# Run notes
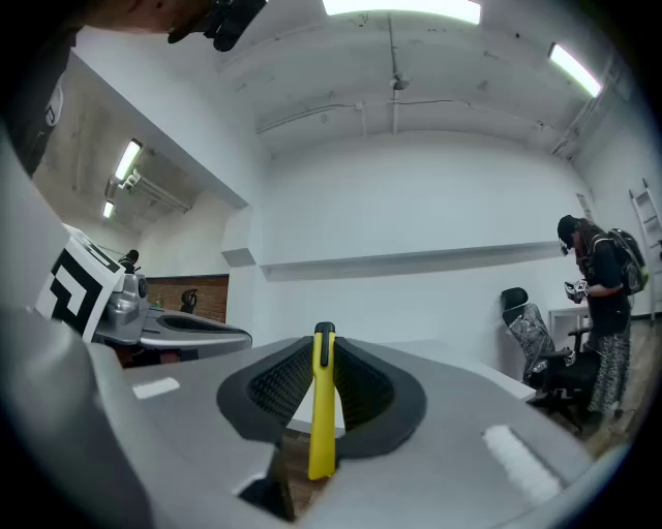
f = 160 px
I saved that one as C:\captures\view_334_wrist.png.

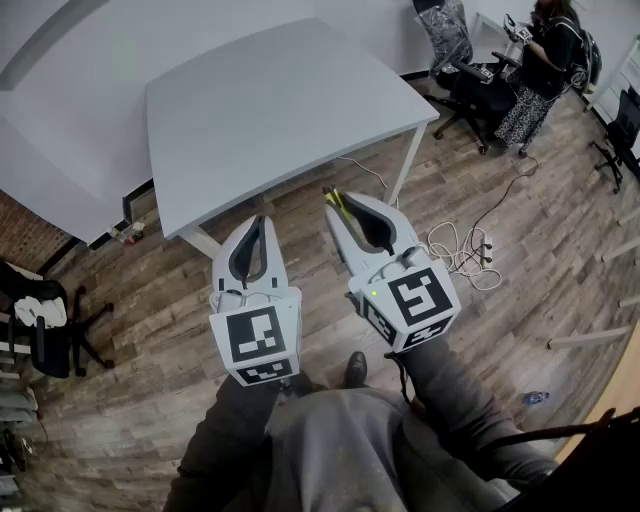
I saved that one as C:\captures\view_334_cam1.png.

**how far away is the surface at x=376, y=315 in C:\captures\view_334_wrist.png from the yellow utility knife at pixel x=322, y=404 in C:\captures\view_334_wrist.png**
124.2 cm

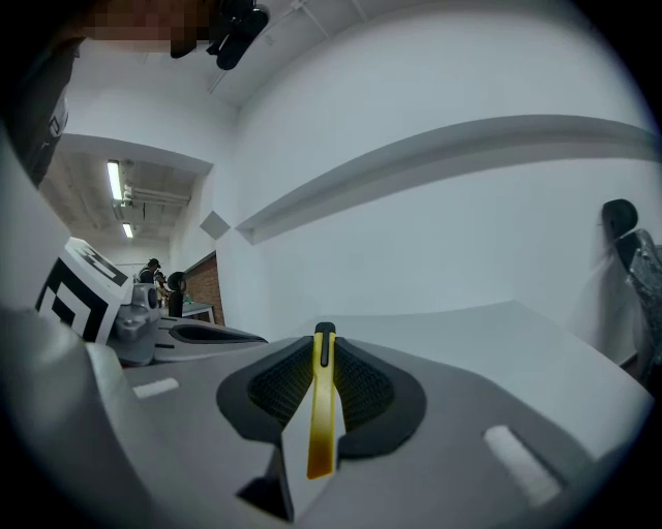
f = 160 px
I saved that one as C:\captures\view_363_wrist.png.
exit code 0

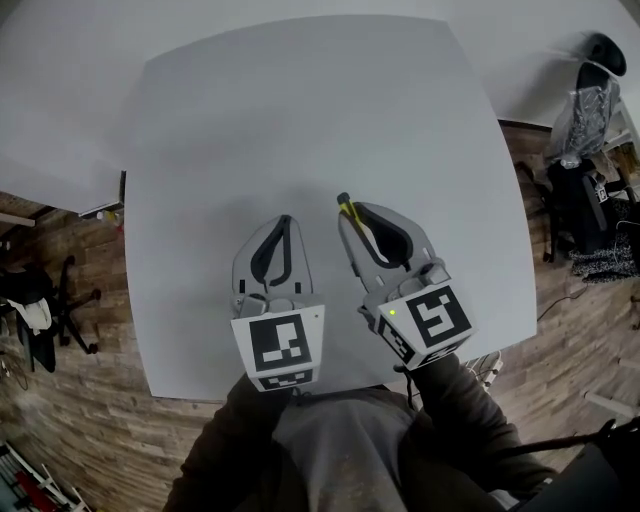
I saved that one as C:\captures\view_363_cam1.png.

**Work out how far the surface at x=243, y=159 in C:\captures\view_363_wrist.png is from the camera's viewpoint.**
104.3 cm

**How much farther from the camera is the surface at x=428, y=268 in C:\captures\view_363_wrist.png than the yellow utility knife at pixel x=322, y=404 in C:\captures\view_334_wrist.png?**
51.3 cm

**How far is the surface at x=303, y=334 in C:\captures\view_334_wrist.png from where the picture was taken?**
132.0 cm

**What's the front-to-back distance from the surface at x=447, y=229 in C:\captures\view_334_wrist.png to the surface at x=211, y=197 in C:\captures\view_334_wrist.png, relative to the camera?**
97.1 cm

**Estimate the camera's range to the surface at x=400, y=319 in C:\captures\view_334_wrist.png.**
115.1 cm

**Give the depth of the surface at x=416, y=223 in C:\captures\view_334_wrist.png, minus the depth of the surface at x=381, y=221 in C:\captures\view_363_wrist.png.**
47.2 cm

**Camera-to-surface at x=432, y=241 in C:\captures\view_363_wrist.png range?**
57.0 cm

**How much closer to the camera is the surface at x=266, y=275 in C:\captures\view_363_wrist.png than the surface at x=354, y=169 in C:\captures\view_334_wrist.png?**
30.4 cm

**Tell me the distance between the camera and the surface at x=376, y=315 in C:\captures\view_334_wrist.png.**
120.8 cm

